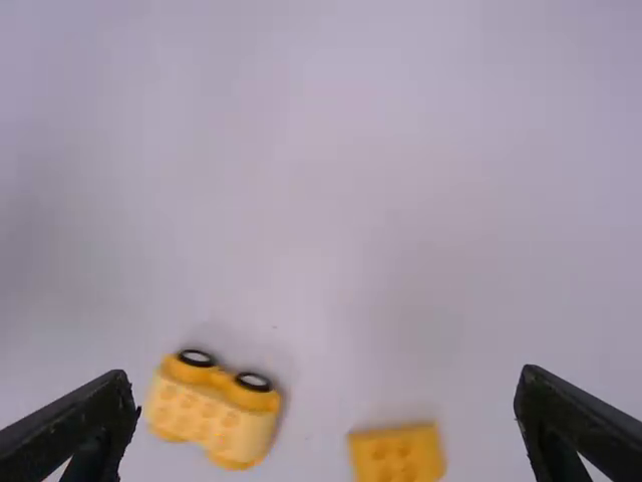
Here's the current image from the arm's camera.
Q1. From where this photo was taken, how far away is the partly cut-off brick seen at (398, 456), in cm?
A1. In camera coordinates, the partly cut-off brick seen at (398, 456) has a depth of 25.1cm.

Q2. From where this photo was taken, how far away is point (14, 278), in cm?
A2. In camera coordinates, point (14, 278) has a depth of 34.0cm.

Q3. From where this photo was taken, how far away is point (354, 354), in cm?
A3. In camera coordinates, point (354, 354) has a depth of 28.0cm.

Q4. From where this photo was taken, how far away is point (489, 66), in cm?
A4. In camera coordinates, point (489, 66) has a depth of 28.1cm.

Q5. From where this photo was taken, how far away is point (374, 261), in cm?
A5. In camera coordinates, point (374, 261) has a depth of 28.3cm.

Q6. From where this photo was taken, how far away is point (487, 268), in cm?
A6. In camera coordinates, point (487, 268) has a depth of 26.9cm.

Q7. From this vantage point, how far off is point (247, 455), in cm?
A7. The distance between the lens and point (247, 455) is 25.8cm.

